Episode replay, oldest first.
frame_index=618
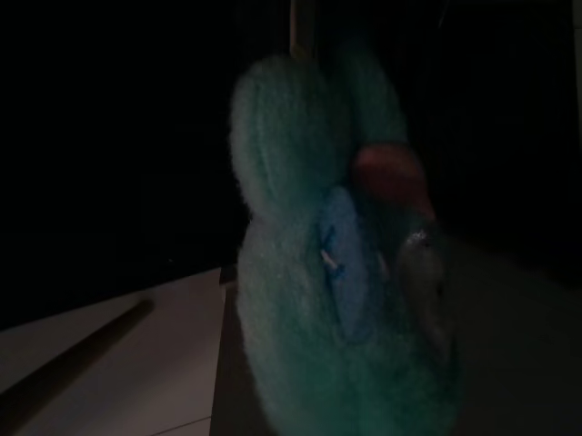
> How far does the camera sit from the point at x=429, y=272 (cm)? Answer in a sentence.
The camera sees the point at x=429, y=272 at a depth of 9.1 cm.
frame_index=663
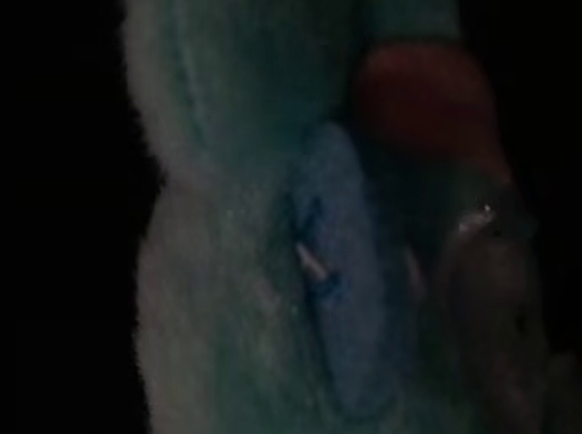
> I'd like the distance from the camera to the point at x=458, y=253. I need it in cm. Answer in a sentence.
The camera is separated from the point at x=458, y=253 by 9.5 cm.
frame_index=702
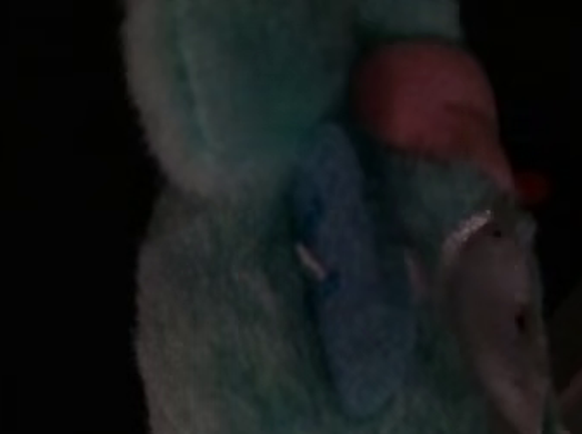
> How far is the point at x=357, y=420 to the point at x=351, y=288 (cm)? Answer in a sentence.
Between the point at x=357, y=420 and the point at x=351, y=288, the distance is 1.3 cm.
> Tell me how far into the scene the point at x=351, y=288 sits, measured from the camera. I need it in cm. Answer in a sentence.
The distance from the camera to the point at x=351, y=288 is 6.8 cm.
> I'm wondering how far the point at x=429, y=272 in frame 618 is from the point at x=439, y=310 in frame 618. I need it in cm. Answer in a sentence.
From the point at x=439, y=310 in frame 618 to the point at x=429, y=272 in frame 618 it is 1.0 cm.
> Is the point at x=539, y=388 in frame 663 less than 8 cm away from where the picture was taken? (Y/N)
N
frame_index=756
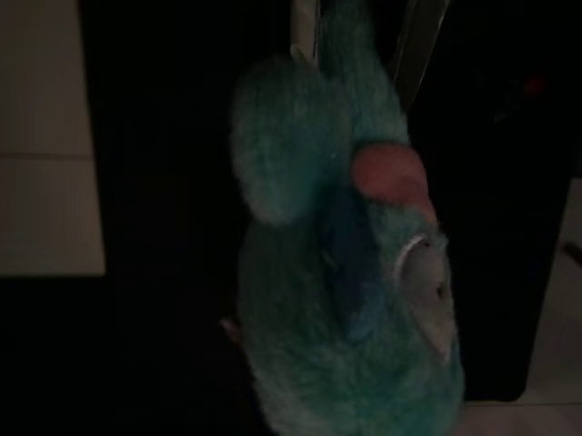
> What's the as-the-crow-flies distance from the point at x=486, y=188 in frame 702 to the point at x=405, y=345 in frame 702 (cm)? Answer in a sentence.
Going straight from the point at x=486, y=188 in frame 702 to the point at x=405, y=345 in frame 702 covers 2.1 cm.
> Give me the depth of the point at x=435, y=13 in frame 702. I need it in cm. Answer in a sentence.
The range from the camera to the point at x=435, y=13 in frame 702 is 8.3 cm.
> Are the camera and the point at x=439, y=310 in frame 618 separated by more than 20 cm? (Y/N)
N
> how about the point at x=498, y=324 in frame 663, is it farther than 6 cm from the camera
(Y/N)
Y
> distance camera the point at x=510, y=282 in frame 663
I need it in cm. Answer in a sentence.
The range from the camera to the point at x=510, y=282 in frame 663 is 10.0 cm.
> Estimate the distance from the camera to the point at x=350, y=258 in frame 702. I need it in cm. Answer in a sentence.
Along the camera's viewing axis, the point at x=350, y=258 in frame 702 is 6.9 cm out.
